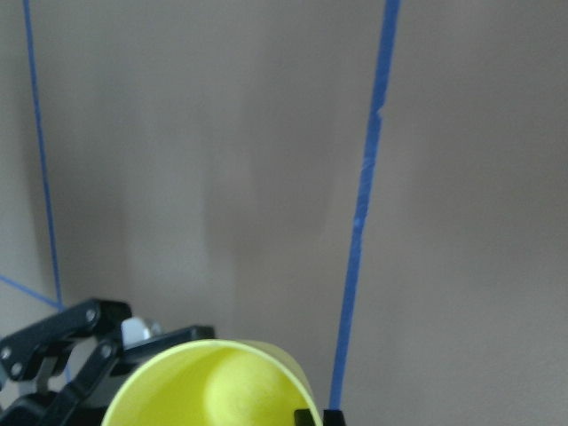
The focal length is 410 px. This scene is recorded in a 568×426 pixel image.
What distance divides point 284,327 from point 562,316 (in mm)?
210

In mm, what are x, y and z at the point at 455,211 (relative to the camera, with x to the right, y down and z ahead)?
(114, 0, 272)

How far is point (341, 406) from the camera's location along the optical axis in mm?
359

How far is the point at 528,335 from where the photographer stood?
0.887 feet

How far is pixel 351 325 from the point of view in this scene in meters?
0.333

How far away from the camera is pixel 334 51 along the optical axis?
28.3 cm

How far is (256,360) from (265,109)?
0.625 feet

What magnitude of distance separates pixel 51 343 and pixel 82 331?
2.1cm

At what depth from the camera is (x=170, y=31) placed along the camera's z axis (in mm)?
343

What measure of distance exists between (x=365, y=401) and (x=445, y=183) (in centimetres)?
19.8

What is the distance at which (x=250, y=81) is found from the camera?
0.319 m

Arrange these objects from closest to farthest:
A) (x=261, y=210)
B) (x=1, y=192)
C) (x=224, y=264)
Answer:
(x=261, y=210) < (x=224, y=264) < (x=1, y=192)

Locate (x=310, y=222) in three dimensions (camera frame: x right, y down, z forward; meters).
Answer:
(0.021, 0.009, 0.327)

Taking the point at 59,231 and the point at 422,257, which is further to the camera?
the point at 59,231

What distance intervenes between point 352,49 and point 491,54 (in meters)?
0.086

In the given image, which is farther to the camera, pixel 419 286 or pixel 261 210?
pixel 261 210

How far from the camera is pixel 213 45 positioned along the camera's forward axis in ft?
1.073

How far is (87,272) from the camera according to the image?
0.491 meters

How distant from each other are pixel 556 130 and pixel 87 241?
0.461 metres

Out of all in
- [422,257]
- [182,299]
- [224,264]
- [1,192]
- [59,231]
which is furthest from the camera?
[1,192]

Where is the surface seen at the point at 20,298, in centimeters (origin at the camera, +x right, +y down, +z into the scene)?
(-37.8, 12.5, 58.6)

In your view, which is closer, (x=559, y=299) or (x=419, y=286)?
(x=559, y=299)

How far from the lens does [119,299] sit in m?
0.474
